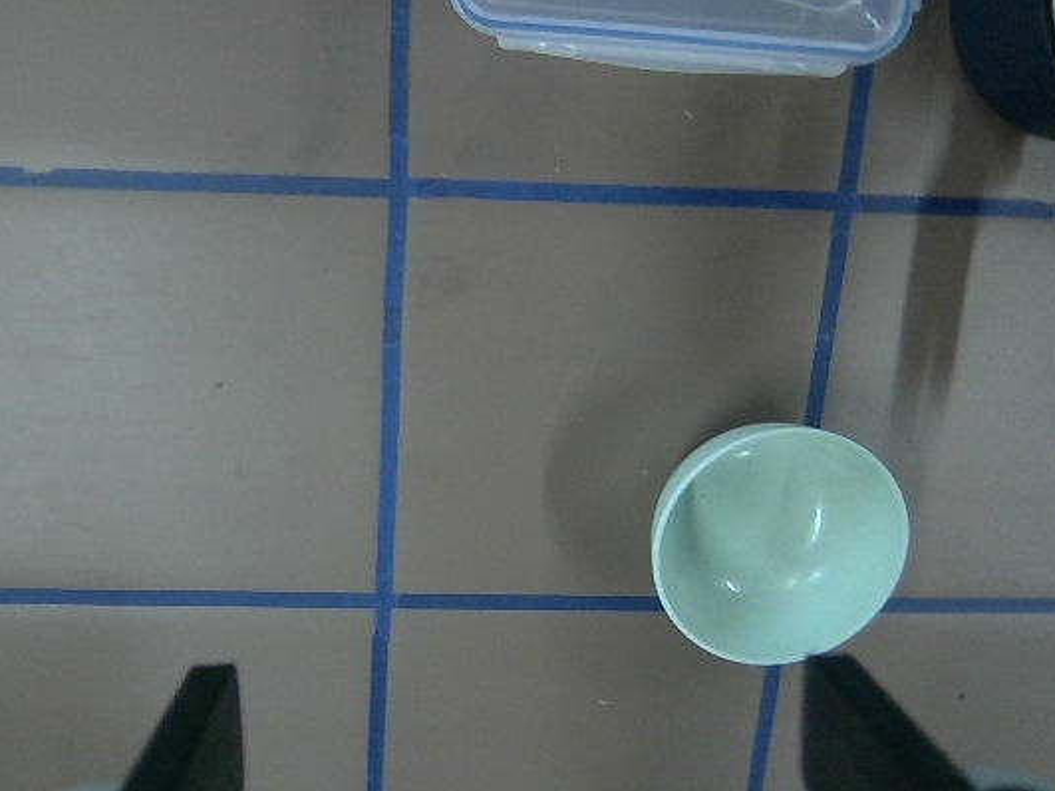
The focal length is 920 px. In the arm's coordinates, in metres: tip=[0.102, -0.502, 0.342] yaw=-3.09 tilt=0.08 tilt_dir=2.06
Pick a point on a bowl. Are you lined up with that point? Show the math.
Bowl: pixel (781, 521)
Where the gripper would land: (448, 338)
Offset right in the picture ~ 0.187 m
Offset up in the picture ~ -0.113 m
Picture right, in the arm's axes = (cos(yaw), sin(yaw)) = (cos(-3.09), sin(-3.09)) = (-0.999, -0.052)
Picture up, in the arm's axes = (-sin(yaw), cos(yaw)) = (0.052, -0.999)
Move = offset right * picture right + offset up * picture up = 0.187 * (-0.999, -0.052) + (-0.113) * (0.052, -0.999) = (-0.193, 0.103) m
Target = tip + move = (0.102, -0.502) + (-0.193, 0.103) = (-0.091, -0.399) m
Distance to move = sqrt((-0.193)**2 + 0.103**2) = 0.219 m
Lined up (within 0.02 m)? 0.219 >= 0.02, so no
